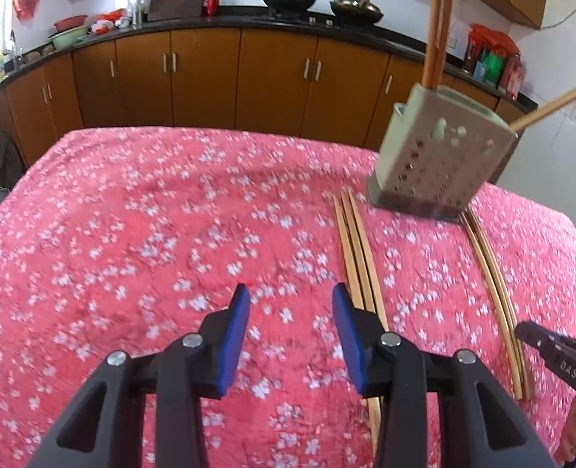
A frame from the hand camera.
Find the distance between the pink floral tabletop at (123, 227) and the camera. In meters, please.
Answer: 0.209 m.
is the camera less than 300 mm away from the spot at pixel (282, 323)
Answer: Yes.
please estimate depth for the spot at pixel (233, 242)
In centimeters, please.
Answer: 21.8 cm.
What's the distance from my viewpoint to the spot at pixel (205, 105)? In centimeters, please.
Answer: 127.7 cm.
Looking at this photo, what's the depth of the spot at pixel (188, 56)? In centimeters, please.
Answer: 105.8 cm.
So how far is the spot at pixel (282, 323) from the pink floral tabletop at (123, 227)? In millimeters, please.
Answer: 167 mm.
